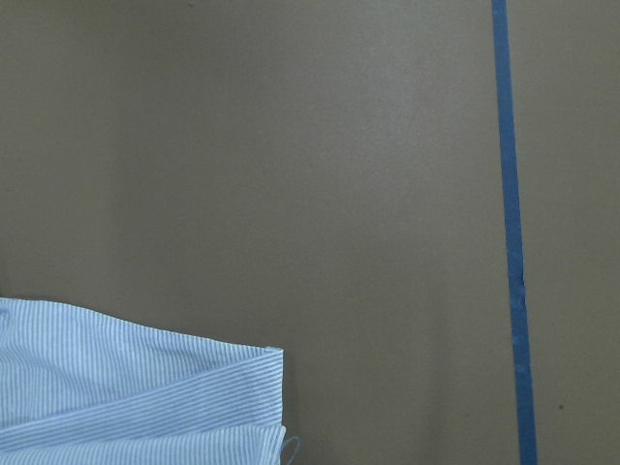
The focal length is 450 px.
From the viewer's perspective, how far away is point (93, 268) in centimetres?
28.0

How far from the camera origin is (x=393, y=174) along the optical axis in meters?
0.291

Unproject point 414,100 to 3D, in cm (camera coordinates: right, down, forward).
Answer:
(6.9, -8.8, 30.0)

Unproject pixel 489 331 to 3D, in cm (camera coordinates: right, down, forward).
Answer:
(10.8, 6.1, 27.1)

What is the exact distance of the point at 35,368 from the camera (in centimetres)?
26.7

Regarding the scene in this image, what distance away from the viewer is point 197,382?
10.42 inches

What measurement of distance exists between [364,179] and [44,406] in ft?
0.779

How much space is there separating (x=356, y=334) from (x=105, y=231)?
171 mm

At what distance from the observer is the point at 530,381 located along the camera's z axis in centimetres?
26.5

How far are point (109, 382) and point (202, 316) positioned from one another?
0.066 meters

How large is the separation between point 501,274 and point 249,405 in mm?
172

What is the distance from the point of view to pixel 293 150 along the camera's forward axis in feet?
0.965

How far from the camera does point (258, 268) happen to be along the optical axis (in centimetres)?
27.9

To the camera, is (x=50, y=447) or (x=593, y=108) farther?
(x=593, y=108)

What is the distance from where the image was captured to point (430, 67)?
30.5 centimetres

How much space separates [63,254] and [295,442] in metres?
0.184

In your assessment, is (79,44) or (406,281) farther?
(79,44)

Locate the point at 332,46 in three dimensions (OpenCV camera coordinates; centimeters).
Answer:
(1.5, -12.8, 30.9)

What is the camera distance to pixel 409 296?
0.904ft

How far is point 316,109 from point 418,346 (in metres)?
0.165
